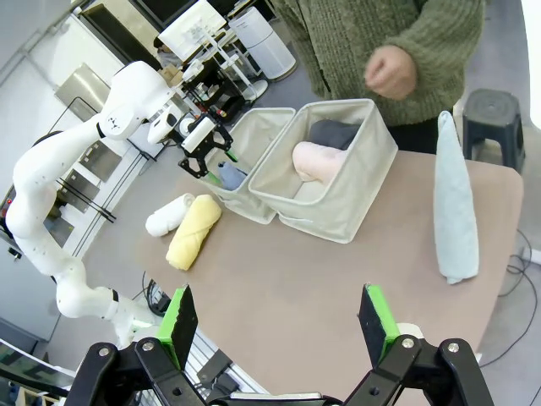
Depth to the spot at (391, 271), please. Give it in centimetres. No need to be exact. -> approx. 53 cm
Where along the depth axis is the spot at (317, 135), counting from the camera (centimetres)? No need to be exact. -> approx. 73 cm
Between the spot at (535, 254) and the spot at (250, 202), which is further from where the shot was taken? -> the spot at (535, 254)
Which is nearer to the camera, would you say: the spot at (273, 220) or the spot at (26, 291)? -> the spot at (273, 220)
